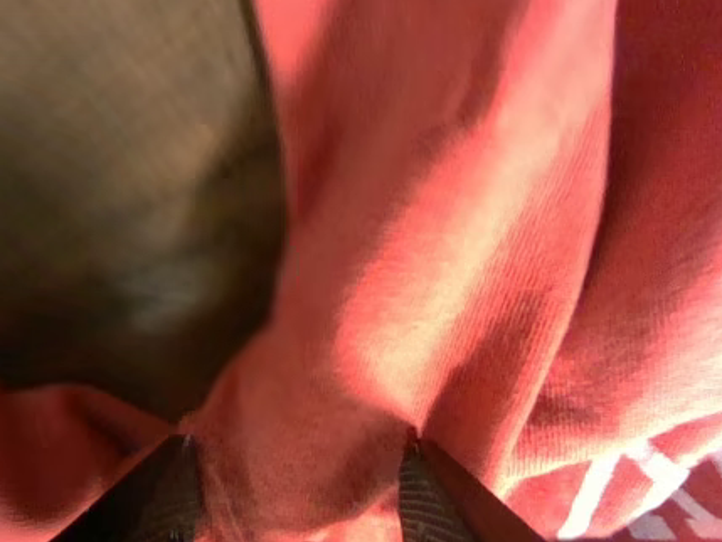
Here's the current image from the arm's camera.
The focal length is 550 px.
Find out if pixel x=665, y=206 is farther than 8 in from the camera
no
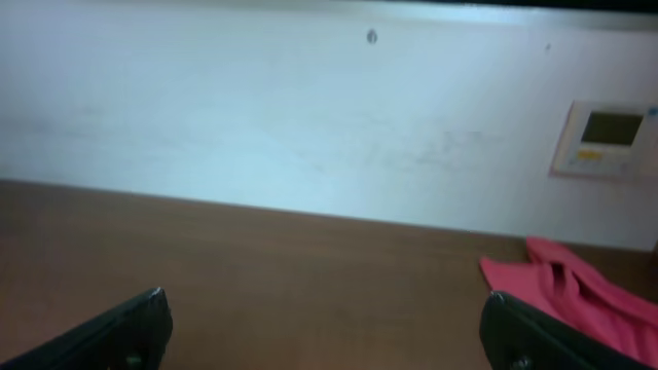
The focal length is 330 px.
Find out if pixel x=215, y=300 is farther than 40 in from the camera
no
